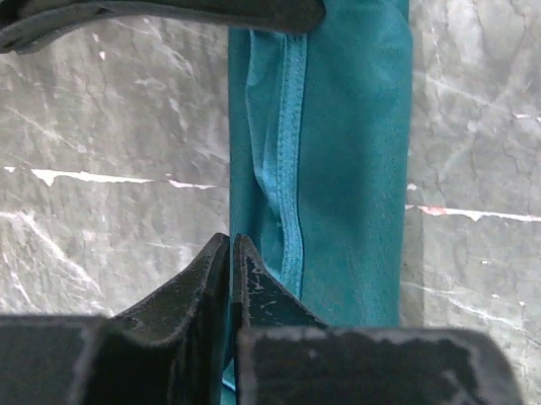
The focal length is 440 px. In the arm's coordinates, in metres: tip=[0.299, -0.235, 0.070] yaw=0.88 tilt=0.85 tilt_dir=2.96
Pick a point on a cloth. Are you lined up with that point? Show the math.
Cloth: pixel (320, 84)
Spot straight below the gripper: (287, 216)
Error right in the picture: about 0.012 m
Error up in the picture: about 0.055 m
Picture right, in the arm's axes = (cos(yaw), sin(yaw)) = (cos(0.88), sin(0.88)) = (0.637, 0.771)
Picture up, in the arm's axes = (-sin(yaw), cos(yaw)) = (-0.771, 0.637)
Move = error right * picture right + error up * picture up = 0.012 * (0.637, 0.771) + 0.055 * (-0.771, 0.637) = (-0.035, 0.044) m
Goal = tip + move = (0.299, -0.235) + (-0.035, 0.044) = (0.264, -0.191) m
Distance to move = sqrt((-0.035)^2 + 0.044^2) = 0.056 m
Lined up (within 0.02 m)? 0.056 >= 0.02, so no
